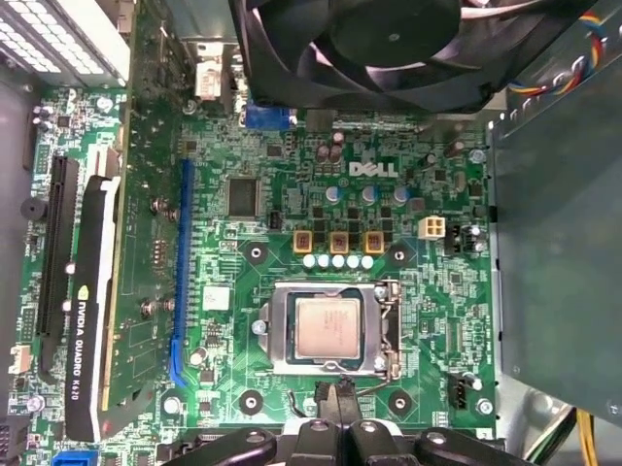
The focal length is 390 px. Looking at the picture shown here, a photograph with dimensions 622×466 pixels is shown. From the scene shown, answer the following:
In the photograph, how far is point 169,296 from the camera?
6.94 inches

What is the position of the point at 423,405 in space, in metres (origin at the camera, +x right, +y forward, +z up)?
(0.057, 0.195, -0.086)

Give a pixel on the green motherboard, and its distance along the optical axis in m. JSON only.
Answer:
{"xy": [408, 292], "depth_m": 0.201}

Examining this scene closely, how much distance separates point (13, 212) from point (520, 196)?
0.840 ft

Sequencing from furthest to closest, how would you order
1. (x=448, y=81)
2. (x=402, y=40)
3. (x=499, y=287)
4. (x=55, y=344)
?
(x=499, y=287)
(x=55, y=344)
(x=448, y=81)
(x=402, y=40)

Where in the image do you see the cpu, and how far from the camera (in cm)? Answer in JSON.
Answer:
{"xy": [328, 331], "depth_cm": 19.1}

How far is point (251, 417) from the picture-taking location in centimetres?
19.1

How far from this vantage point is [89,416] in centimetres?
12.2

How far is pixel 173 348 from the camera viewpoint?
179mm

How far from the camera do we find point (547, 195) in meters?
0.17

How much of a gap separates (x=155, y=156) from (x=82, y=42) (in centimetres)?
6.8

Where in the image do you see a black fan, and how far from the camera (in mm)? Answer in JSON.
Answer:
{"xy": [389, 49], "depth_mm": 118}

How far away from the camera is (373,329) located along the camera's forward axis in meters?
0.20

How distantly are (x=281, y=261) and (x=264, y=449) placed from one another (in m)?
0.12

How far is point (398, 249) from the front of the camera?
0.20m

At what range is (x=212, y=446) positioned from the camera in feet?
0.30

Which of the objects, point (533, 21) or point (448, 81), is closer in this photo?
point (533, 21)

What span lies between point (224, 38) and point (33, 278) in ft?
0.50

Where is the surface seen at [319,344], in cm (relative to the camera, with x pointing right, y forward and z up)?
(0.4, 19.1, -5.3)

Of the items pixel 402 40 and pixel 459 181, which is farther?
pixel 459 181

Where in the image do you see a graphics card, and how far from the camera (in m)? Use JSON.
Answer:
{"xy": [92, 302], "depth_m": 0.126}
